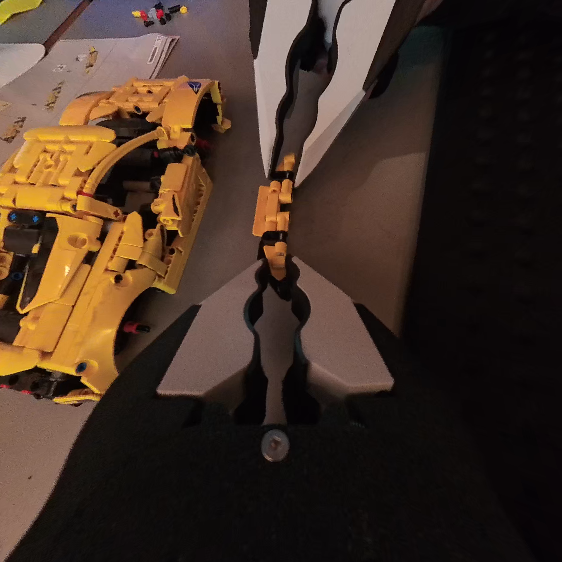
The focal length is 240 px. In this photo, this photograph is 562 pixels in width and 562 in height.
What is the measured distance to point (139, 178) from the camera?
0.181 m

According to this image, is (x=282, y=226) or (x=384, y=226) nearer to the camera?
(x=282, y=226)

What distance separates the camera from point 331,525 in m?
0.040

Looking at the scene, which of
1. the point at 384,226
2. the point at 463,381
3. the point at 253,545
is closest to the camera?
the point at 253,545

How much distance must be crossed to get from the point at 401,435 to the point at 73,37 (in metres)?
0.563

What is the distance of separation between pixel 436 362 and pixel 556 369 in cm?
5.2

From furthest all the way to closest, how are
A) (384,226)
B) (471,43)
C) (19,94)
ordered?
(19,94) > (471,43) > (384,226)

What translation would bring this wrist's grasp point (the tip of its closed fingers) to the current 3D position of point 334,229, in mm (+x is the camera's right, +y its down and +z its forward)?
(40, -24, 23)

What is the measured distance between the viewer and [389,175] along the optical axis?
0.185 meters

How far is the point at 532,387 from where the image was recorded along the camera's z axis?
11.1 centimetres

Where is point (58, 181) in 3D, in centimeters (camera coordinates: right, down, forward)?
(-12.8, -5.7, 13.5)

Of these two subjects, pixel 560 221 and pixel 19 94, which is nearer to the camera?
pixel 560 221

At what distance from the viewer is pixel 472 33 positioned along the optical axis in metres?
0.199

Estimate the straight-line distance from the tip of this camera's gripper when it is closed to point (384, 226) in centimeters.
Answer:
8.2

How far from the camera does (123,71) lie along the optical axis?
0.282 m

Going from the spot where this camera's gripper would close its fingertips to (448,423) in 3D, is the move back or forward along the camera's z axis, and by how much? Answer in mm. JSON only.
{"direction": "back", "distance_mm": 96}

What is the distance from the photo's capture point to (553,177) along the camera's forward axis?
0.475 ft

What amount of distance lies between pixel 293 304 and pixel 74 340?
11.4 centimetres

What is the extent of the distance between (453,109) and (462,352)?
0.180 m

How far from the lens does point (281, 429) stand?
0.172 feet

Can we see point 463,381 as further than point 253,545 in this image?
Yes

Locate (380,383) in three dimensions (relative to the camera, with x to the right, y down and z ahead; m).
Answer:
(0.028, 0.029, 0.066)

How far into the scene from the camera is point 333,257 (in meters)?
0.169

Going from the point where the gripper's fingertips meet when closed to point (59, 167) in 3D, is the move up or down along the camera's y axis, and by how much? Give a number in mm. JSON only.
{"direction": "up", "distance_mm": 51}

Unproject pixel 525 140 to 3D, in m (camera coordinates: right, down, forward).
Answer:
(0.162, -0.093, 0.156)

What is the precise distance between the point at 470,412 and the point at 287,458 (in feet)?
0.367

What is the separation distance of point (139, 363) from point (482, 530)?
85 mm
